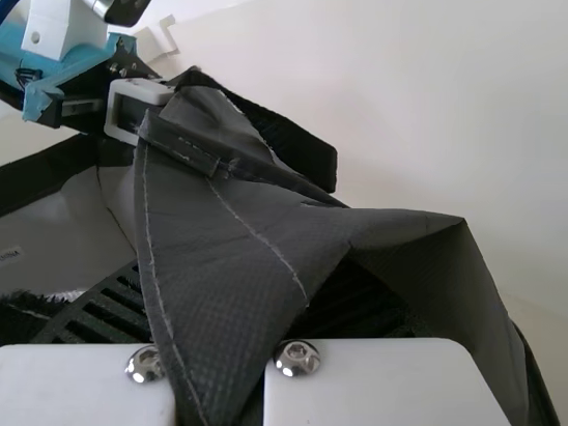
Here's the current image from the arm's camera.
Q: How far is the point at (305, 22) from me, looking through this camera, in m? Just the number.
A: 0.510
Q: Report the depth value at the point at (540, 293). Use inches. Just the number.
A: 18.1
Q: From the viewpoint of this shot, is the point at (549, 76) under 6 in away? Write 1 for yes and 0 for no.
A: 0
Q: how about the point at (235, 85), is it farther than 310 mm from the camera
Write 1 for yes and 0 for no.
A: 1
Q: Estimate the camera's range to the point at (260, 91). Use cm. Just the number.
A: 68.5
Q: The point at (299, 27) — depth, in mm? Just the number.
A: 526
